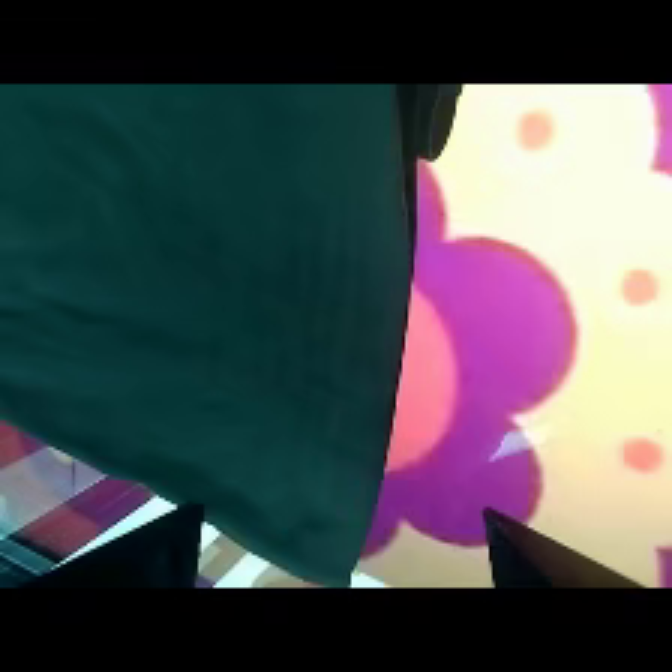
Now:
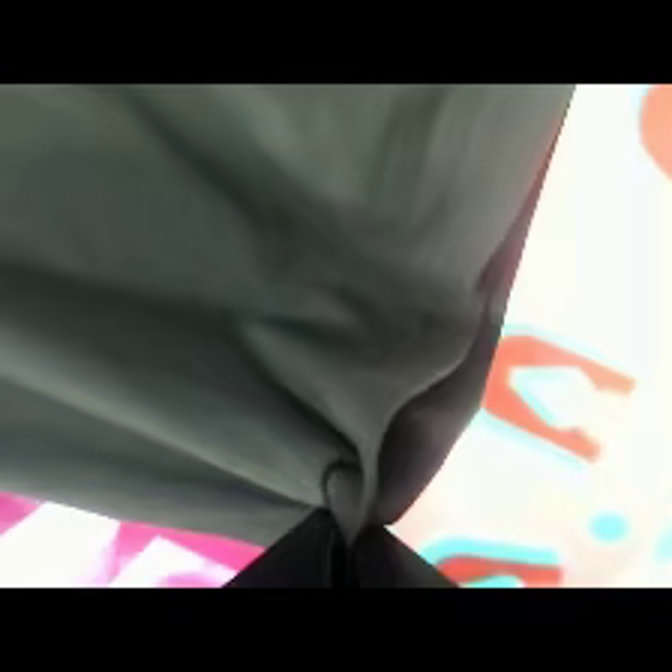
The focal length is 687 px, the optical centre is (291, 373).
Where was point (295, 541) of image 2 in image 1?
on the gripper
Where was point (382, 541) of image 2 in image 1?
on the gripper
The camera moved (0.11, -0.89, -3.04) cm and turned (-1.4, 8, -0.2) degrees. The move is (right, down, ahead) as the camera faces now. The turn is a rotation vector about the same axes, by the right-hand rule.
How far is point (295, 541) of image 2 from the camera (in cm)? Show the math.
Match in image 1: it moves with the camera, so can't triangulate
Depth by eye ≈ 13.4 cm
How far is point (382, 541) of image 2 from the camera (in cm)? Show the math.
Match in image 1: it moves with the camera, so can't triangulate
Depth by eye ≈ 13.6 cm
